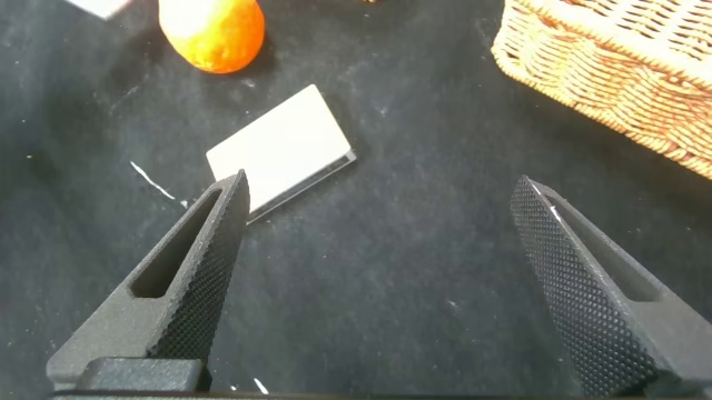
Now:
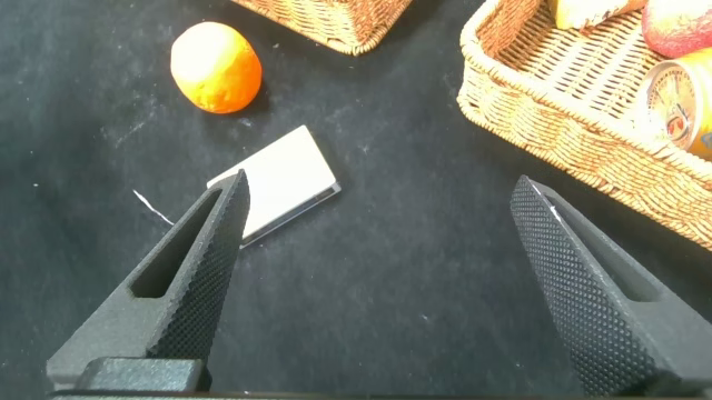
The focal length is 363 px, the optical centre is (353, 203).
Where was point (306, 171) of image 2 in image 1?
[316, 139]
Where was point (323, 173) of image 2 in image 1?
[335, 143]
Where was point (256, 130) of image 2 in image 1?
[260, 92]
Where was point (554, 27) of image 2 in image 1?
out of view
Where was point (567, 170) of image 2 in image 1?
[627, 133]
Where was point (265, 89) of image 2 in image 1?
[269, 44]
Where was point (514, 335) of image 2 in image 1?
[557, 325]
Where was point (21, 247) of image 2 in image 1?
[19, 222]
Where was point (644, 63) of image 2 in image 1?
out of view
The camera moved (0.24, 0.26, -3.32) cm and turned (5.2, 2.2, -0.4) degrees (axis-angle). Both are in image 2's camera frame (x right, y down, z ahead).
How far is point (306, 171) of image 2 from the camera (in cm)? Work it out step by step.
Same point in image 1: (316, 139)
Lens distortion: small
Without the rotation = (316, 139) rotated by (-5.2, -2.2, 0.4) degrees = (303, 172)
Parallax in x = 303 - 306 = -3 px, too small to triangulate
Depth ~ 28.6 cm
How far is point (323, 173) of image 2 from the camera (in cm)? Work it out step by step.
Same point in image 1: (335, 143)
Lens distortion: small
Without the rotation = (335, 143) rotated by (-5.2, -2.2, 0.4) degrees = (322, 176)
Parallax in y = 176 - 173 = 3 px, too small to triangulate
Depth ~ 28.3 cm
